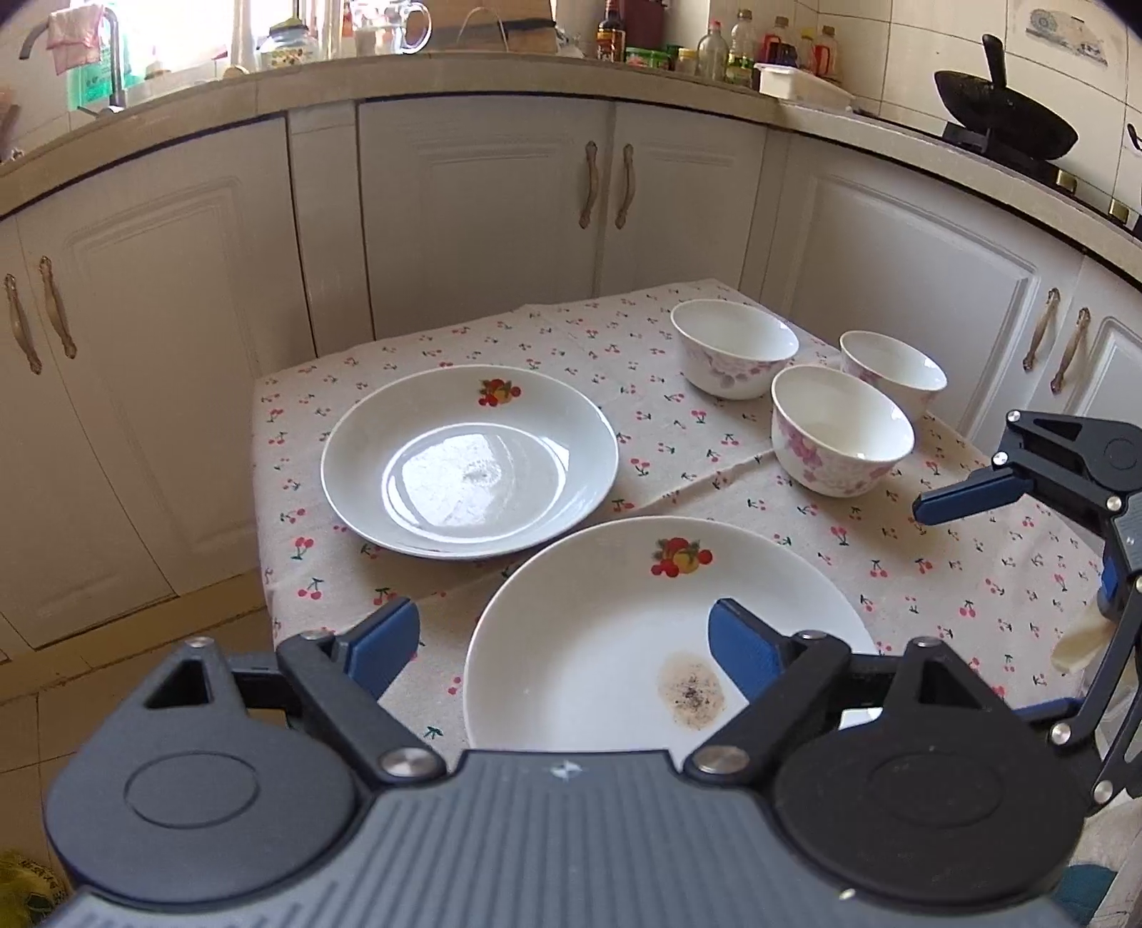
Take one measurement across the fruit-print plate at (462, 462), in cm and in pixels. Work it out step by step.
Physical size ≈ 17.7 cm
Edge pixels: (321, 462), (617, 462)
Size in the image = 617 - 321 = 296 px
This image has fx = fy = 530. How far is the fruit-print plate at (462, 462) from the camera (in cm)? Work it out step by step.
Depth = focal length · physical size / size in the image = 530 · 17.7 / 296 = 31.7 cm
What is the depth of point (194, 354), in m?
0.554
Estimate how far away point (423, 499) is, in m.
0.317
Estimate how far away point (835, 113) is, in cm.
64.2
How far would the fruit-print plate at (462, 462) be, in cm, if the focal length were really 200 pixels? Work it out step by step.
Depth = focal length · physical size / size in the image = 200 · 17.7 / 296 = 12.0 cm
